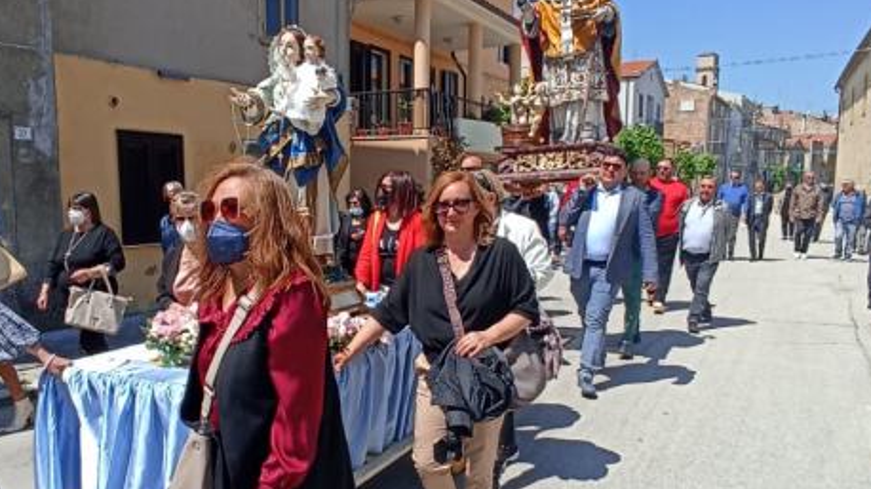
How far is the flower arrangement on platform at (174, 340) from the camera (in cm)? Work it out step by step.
Opposite edges: (174, 304), (174, 368)
Actual span ~ 31.0 cm
Span in pixels = 368 - 304 = 64 px
Focal length ~ 780 px
Depth = focal length * actual span / span in pixels = 780 * 31.0 / 64 = 377.8 cm
